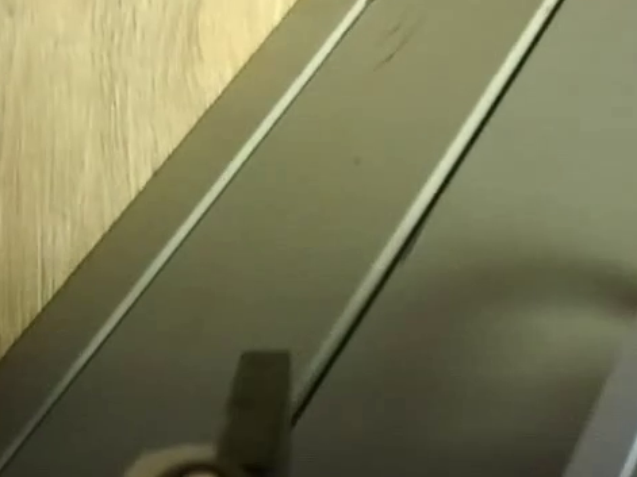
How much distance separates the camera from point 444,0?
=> around 360 millimetres
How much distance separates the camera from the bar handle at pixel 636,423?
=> around 165 millimetres
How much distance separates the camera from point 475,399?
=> around 215 millimetres
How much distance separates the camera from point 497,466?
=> around 199 millimetres
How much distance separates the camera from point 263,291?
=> around 284 millimetres
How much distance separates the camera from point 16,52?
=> around 324 millimetres
